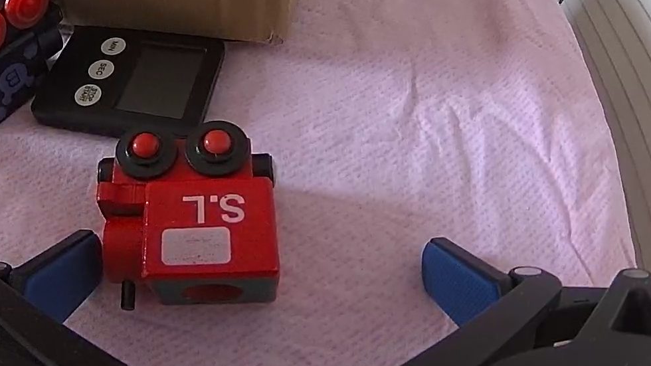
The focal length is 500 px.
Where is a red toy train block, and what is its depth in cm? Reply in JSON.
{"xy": [189, 213], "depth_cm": 13.0}
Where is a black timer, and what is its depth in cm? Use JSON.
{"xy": [112, 81], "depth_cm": 18.4}
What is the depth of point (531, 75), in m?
0.20
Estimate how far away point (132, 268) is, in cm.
13.0
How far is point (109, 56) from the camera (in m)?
0.19
